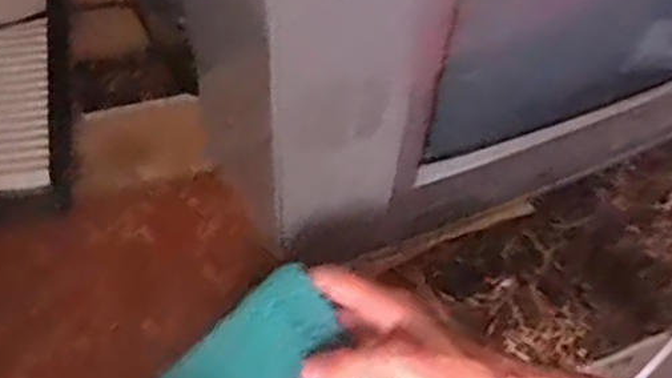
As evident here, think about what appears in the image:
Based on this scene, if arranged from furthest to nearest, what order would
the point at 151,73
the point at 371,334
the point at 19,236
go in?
the point at 151,73 → the point at 19,236 → the point at 371,334

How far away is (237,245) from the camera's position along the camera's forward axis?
619 mm

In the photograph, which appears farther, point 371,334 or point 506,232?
point 506,232

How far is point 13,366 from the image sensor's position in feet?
1.906

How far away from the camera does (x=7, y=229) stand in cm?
62.4

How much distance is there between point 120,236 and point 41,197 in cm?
7.3

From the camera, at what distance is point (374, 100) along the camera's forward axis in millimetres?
462

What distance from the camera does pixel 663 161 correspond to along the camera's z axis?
707mm

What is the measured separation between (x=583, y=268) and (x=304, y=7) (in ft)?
1.207

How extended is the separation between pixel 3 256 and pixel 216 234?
0.173m

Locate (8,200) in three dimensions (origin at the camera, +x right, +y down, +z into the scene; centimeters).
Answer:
(-26.5, 0.9, 62.8)

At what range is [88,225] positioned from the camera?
62.9 centimetres

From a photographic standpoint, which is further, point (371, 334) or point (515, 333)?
point (515, 333)

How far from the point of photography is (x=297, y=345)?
480 mm

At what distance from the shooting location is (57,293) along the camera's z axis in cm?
61.0

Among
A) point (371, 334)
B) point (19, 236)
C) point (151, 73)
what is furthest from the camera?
point (151, 73)

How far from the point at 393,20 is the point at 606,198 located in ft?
1.113

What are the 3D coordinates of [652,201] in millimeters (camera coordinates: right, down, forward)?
(253, 12, 692)

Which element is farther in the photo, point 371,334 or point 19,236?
point 19,236

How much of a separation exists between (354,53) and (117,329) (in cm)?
30.2

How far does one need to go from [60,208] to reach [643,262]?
461 mm

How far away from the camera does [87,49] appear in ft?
2.260

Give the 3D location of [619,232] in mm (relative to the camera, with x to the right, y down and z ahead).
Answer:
(220, 36, 670)
